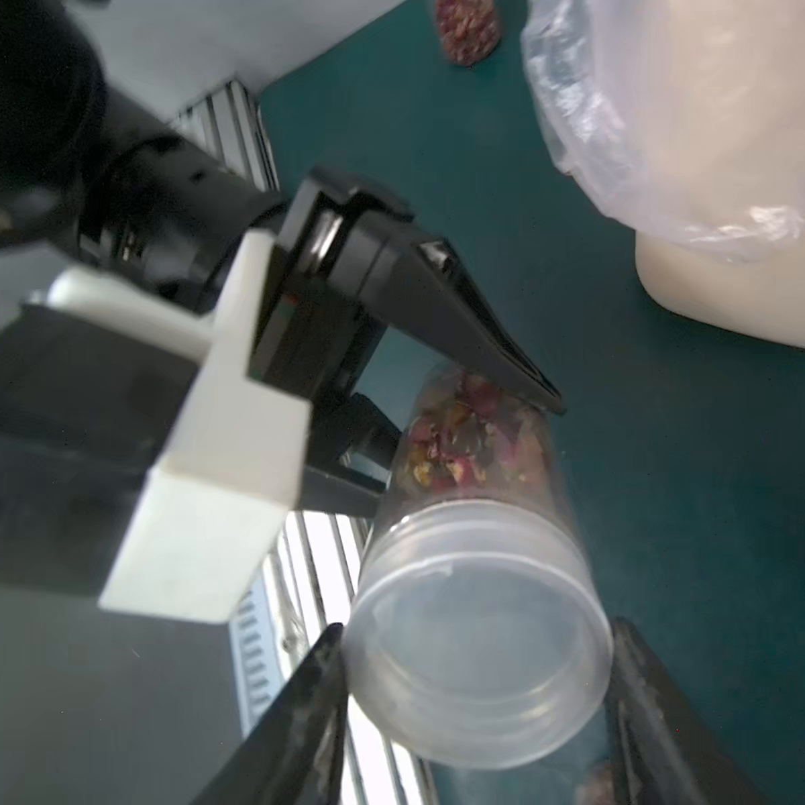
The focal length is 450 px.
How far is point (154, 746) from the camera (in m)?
0.374
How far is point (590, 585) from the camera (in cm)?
9.3
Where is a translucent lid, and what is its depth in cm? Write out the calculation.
Pixel: (478, 630)
Opposite edges: (449, 764), (515, 506)
Span in the image = sqrt((515 - 449)^2 + (764 - 506)^2) = 266 px
True span ≈ 5.4 cm
Distance from the camera = focal length * true span / span in the image = 450 * 5.4 / 266 = 9.1 cm
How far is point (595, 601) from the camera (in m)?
0.090
